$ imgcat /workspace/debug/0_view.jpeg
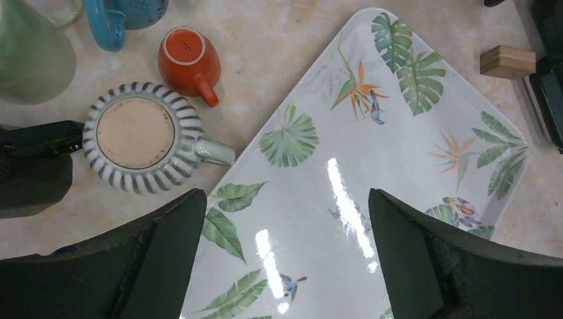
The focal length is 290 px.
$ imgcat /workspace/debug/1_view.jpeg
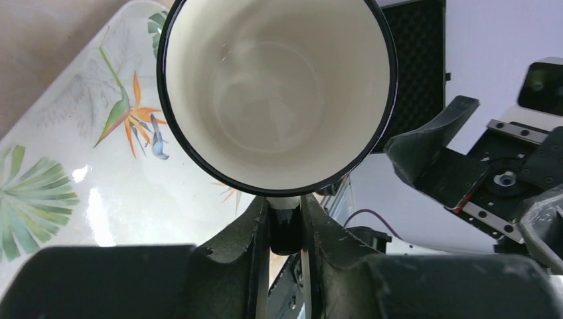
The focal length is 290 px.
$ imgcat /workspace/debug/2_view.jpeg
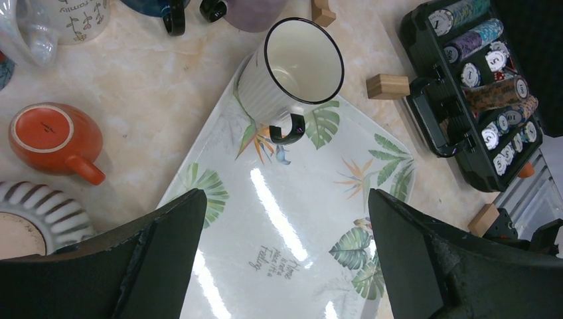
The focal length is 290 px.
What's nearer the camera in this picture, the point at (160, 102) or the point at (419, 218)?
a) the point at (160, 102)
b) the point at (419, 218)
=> b)
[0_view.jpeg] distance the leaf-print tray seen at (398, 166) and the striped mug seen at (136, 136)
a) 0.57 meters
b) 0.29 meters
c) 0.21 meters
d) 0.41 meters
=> b)
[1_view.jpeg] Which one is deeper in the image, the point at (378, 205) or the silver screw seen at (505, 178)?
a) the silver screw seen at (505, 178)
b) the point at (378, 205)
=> b)
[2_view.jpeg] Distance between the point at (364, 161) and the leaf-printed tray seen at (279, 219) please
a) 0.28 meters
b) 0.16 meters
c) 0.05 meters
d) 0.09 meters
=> b)
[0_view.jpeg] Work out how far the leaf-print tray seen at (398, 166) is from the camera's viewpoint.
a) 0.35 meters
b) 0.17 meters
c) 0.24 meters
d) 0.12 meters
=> a)
